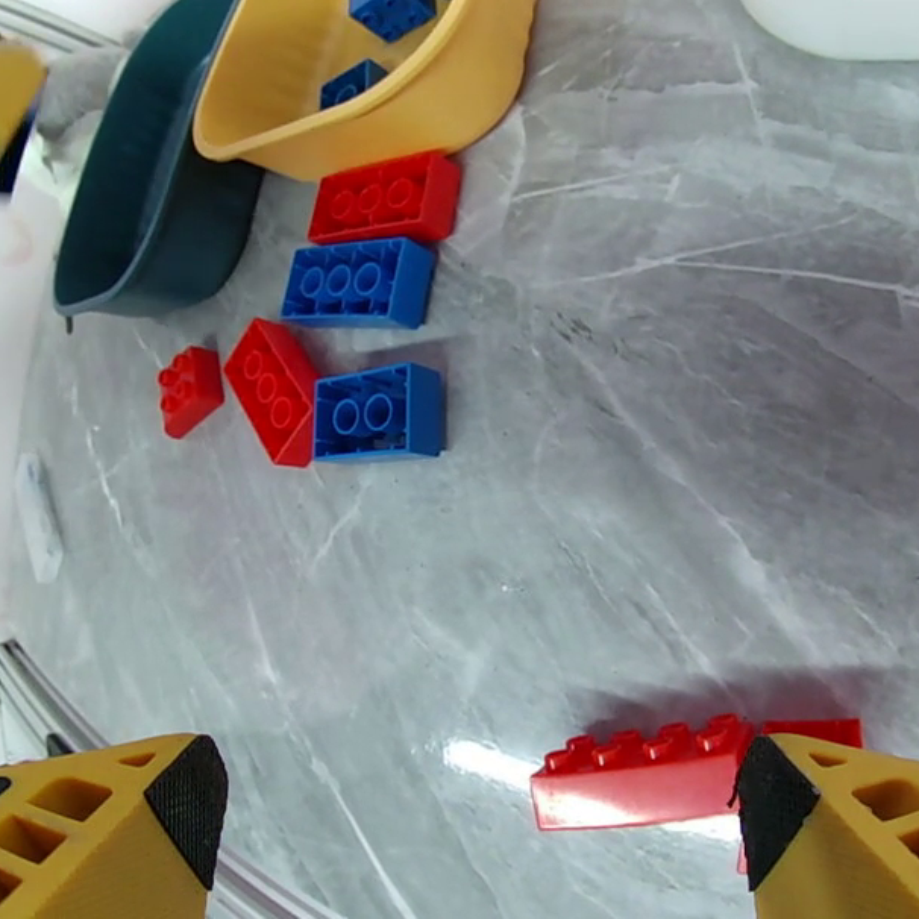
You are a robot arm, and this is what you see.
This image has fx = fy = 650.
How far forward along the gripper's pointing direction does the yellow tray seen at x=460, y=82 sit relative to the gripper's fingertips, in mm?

Measured along the approach axis, the fingertips are short of the yellow tray seen at x=460, y=82 by 186 millimetres.

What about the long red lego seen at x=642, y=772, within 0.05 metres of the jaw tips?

No.

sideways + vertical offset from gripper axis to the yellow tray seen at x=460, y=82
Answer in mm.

In the gripper's own frame, pointing the fingers straight at the yellow tray seen at x=460, y=82 calls for a shift of 8 millimetres left and 114 millimetres up.

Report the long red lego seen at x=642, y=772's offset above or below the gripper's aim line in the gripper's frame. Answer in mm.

The up/down offset of the long red lego seen at x=642, y=772 from the tool axis, in the gripper's own frame, is 61 millimetres down.

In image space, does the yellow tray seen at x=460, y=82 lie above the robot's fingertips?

Yes.

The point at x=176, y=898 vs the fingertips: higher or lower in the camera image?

The point at x=176, y=898 is lower in the camera image.

